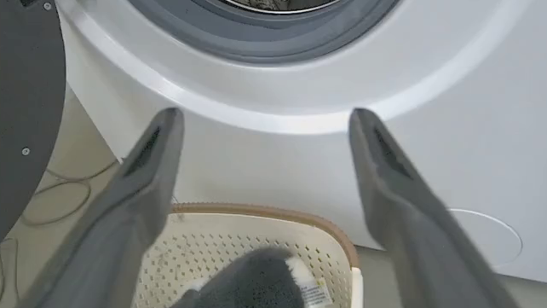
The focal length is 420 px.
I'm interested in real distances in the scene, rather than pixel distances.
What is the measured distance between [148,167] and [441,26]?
30.9 centimetres

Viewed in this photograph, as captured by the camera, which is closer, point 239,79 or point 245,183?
point 239,79

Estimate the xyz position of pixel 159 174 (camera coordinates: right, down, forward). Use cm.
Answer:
(-2.4, 0.4, 8.8)

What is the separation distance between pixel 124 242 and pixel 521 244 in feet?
1.600

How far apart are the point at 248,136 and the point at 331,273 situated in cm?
17.5

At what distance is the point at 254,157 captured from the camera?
1.705ft

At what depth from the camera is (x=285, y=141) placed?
476 millimetres

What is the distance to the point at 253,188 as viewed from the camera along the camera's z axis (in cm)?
57.0

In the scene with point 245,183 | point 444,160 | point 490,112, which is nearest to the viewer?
point 490,112

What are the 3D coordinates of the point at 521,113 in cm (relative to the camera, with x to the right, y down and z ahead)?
(20.1, -3.3, 34.3)

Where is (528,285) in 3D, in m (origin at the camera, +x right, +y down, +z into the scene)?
(0.305, 0.156, 0.529)

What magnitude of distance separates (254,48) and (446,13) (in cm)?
18.4

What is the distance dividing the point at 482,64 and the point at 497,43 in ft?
0.069

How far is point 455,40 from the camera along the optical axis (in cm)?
33.3

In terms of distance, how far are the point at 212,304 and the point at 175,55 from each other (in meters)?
0.276

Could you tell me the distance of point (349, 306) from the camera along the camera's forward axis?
16.35 inches

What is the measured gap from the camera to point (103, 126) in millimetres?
601

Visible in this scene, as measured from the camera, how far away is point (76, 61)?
513 mm

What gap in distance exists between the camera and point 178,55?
0.465 metres

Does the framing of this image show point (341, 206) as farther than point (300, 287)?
Yes

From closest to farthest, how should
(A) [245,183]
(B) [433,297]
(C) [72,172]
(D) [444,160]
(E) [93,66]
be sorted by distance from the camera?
(B) [433,297], (D) [444,160], (E) [93,66], (A) [245,183], (C) [72,172]

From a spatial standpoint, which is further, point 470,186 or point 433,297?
point 470,186

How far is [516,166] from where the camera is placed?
0.386m
